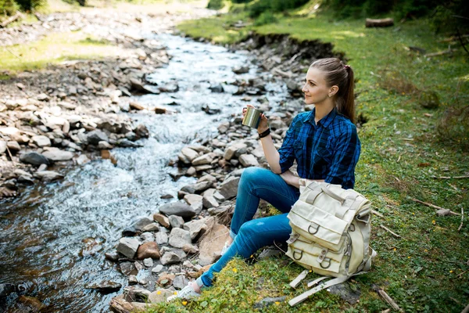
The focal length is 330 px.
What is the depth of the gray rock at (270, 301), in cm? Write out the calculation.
Edges: (254, 307), (285, 296)
True size ≈ 29.5 cm
Apparent size = √((285 − 254)² + (307 − 296)²) = 33 px
Distance = focal length × true size / apparent size = 330 × 29.5 / 33 = 295.0 cm
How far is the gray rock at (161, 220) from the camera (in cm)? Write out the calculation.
Edges: (153, 214), (170, 227)
True size ≈ 35.3 cm
Apparent size = √((170 − 153)² + (227 − 214)²) = 21 px
Distance = focal length × true size / apparent size = 330 × 35.3 / 21 = 554.7 cm
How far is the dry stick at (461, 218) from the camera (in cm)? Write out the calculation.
Edges: (462, 206), (458, 231)
True size ≈ 32.2 cm
Apparent size = √((462 − 458)² + (231 − 206)²) = 25 px
Distance = focal length × true size / apparent size = 330 × 32.2 / 25 = 425.0 cm
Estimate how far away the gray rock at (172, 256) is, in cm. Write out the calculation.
Edges: (159, 259), (186, 254)
True size ≈ 37.2 cm
Apparent size = √((186 − 159)² + (259 − 254)²) = 27 px
Distance = focal length × true size / apparent size = 330 × 37.2 / 27 = 454.7 cm
